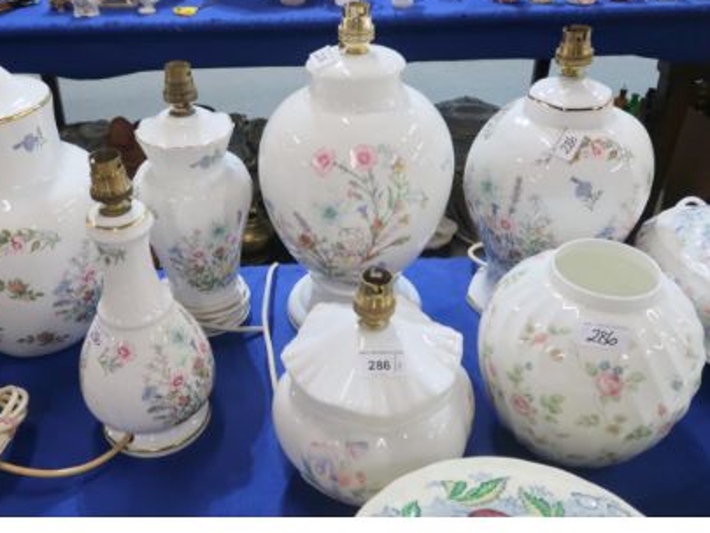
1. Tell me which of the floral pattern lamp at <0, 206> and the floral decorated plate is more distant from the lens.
The floral pattern lamp is the more distant one.
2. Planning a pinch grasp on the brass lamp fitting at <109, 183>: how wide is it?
Around 31 mm across.
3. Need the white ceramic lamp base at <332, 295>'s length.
around 143 mm
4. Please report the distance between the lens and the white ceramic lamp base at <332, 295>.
1167 mm or so.
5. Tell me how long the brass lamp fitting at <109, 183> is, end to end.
About 59 mm.
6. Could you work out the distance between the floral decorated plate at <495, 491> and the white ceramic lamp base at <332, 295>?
Close to 365 mm.
